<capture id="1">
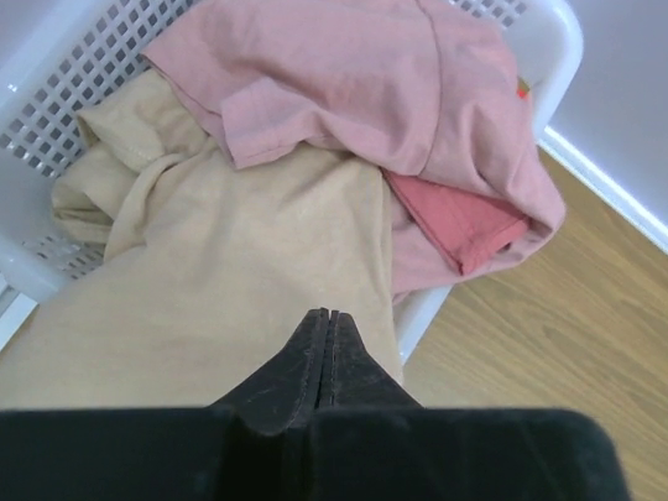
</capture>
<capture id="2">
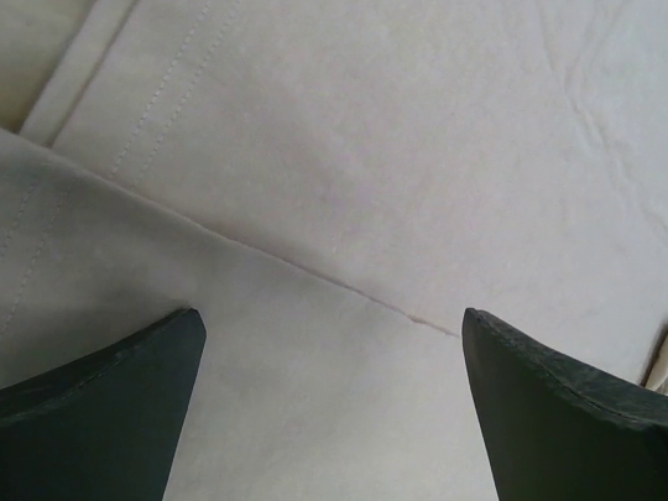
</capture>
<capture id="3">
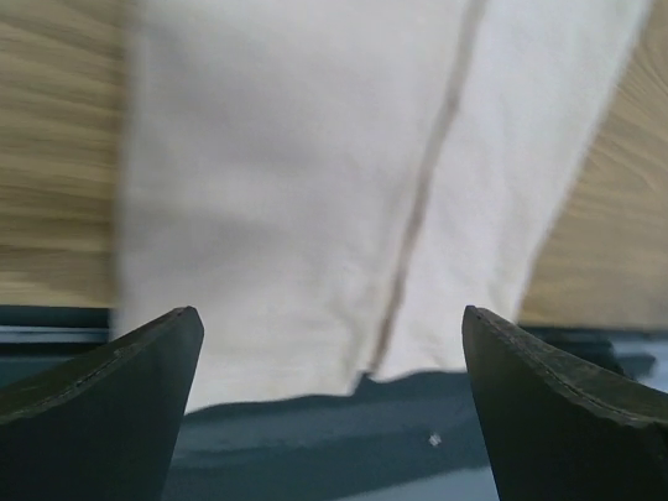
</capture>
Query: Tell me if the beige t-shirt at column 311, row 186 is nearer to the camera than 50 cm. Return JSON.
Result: {"result": true}
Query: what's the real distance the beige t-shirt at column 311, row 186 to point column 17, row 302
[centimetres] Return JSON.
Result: {"result_cm": 11.7}
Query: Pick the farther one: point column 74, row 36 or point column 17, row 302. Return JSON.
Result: {"result": "point column 17, row 302"}
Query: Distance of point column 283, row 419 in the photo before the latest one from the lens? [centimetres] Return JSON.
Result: {"result_cm": 18.5}
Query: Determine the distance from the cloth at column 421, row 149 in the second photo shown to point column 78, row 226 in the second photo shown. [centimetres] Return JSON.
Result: {"result_cm": 12.2}
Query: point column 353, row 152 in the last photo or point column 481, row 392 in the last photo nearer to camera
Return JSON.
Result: {"result": "point column 481, row 392 in the last photo"}
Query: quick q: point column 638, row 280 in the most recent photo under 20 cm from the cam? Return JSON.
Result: {"result": false}
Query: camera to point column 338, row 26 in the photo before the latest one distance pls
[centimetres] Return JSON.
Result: {"result_cm": 15.9}
